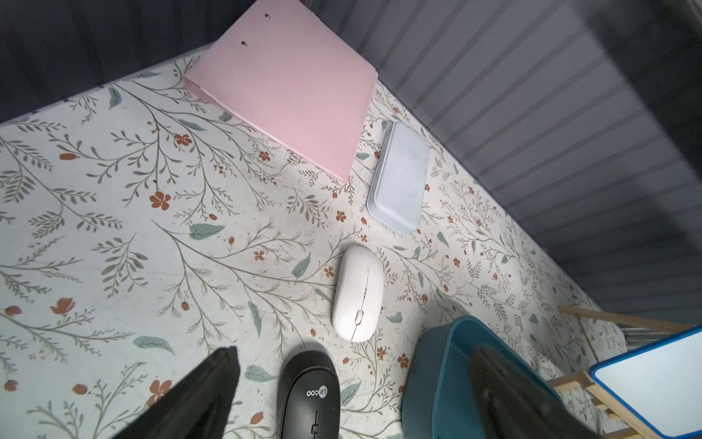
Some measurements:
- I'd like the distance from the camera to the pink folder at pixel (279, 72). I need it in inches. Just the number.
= 14.9
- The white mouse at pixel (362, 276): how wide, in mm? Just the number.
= 59
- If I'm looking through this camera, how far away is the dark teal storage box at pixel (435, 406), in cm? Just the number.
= 24.4
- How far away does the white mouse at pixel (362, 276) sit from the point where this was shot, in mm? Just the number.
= 299
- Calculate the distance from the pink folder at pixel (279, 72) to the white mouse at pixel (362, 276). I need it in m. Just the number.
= 0.314
